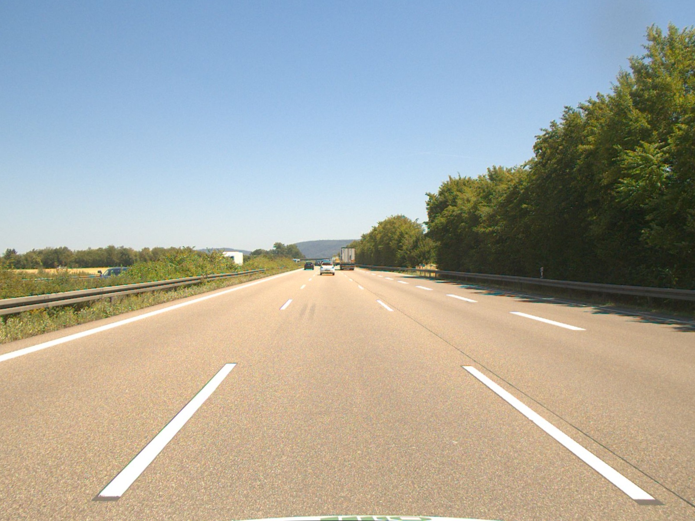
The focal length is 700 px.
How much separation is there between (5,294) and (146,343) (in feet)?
13.3

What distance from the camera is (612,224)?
104 ft

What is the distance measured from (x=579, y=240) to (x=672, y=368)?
26.0 m

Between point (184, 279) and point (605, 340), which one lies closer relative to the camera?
point (605, 340)

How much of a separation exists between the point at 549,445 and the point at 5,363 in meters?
8.13

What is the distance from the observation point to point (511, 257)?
49196 millimetres

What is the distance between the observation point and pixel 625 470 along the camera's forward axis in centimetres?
528

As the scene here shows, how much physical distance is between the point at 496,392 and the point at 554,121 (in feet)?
98.6

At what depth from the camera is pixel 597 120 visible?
105 ft

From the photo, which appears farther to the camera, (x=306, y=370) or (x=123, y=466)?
(x=306, y=370)

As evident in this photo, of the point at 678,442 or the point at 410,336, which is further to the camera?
the point at 410,336

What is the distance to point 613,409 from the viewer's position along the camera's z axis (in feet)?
24.5

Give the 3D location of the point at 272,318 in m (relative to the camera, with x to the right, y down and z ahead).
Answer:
(-2.02, 1.50, 18.88)

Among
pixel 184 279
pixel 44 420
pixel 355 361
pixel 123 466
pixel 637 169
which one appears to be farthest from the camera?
pixel 184 279

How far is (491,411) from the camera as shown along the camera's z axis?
7.30m

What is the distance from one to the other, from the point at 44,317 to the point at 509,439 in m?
12.4

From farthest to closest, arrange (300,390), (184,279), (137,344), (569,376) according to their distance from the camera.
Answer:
1. (184,279)
2. (137,344)
3. (569,376)
4. (300,390)

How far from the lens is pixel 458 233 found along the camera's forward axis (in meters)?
57.4

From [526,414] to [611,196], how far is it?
27954 millimetres

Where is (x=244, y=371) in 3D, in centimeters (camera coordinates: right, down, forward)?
(-145, 149, 984)

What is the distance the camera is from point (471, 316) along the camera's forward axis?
20.3 meters

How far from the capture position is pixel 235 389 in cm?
845

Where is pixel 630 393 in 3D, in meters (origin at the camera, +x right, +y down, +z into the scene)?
(3.36, 1.51, 8.40)
